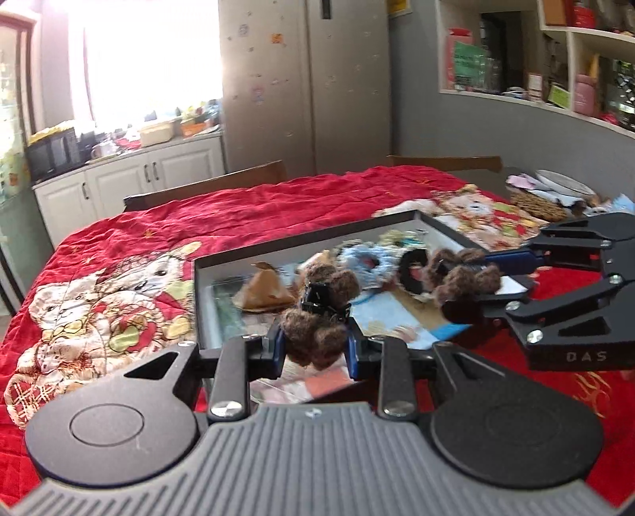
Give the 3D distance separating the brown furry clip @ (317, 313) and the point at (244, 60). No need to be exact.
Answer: around 1397mm
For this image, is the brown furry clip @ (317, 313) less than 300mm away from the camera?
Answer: yep
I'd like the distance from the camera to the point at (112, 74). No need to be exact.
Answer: around 1477mm
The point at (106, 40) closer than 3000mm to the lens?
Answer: yep
